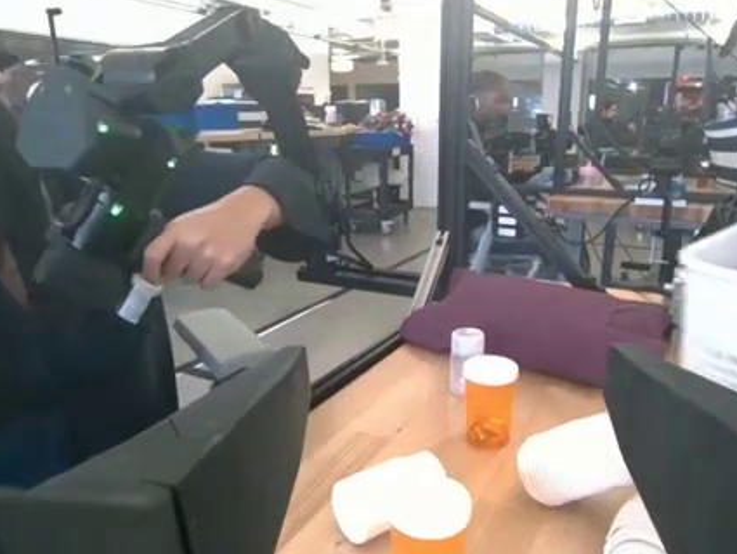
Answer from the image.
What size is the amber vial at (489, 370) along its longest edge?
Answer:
7.6cm
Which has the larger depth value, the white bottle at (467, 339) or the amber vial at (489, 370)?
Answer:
the white bottle
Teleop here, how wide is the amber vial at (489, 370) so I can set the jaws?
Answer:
3.8cm
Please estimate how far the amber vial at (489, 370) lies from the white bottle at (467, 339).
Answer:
8.3cm
